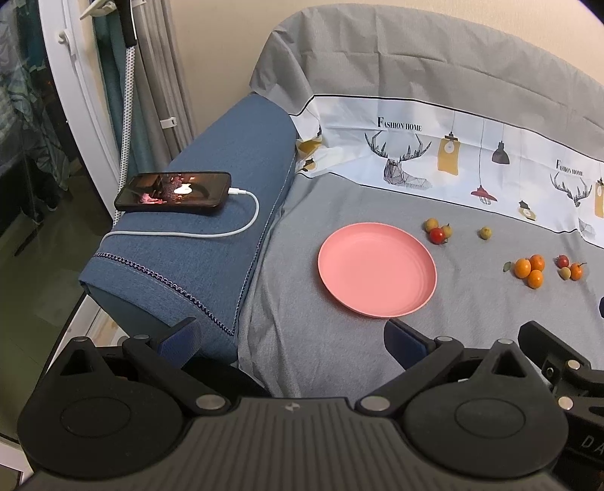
### the depth at the blue armrest at (182, 267)?
Seen from the camera, the blue armrest at (182, 267) lies at a depth of 0.293m.

### How much farther off is the empty pink plate at (377, 269) than the lit phone at (174, 192)?
The empty pink plate at (377, 269) sits deeper in the scene than the lit phone at (174, 192), by 0.113m.

### What distance is point (212, 318) from the camera at?
From the viewpoint of this photo, point (212, 318) is 0.304m away.

### Is the distance from the camera to point (417, 204) greater than the distance to point (517, 376)?
Yes.

### Okay, how far behind point (316, 343) does point (110, 82) sit?
The difference in camera distance, point (110, 82) minus point (316, 343), is 0.235m.

### Estimate the camera's range to point (512, 180).
Point (512, 180) has a depth from the camera of 0.600m.

